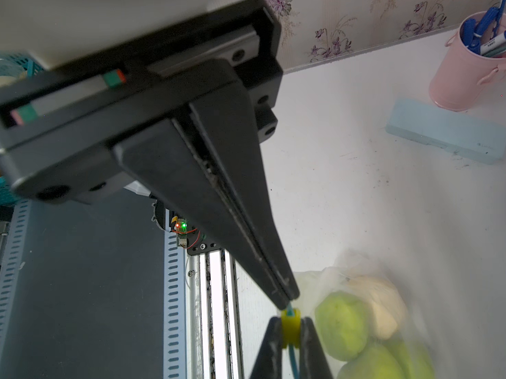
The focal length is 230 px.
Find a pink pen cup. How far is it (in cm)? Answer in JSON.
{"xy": [466, 71], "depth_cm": 38.5}
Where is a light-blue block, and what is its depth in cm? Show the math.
Position in the image: (473, 138)
Endpoints: (442, 148), (453, 111)
Apparent size = sqrt((453 - 442)^2 + (148 - 111)^2) = 39 px
Actual size ≈ 6.9 cm
Distance from the camera = focal length * actual size / apparent size = 230 * 6.9 / 39 = 40.7 cm
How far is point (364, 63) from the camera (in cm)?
52.8
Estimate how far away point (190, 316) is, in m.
0.405
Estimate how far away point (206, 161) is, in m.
0.083
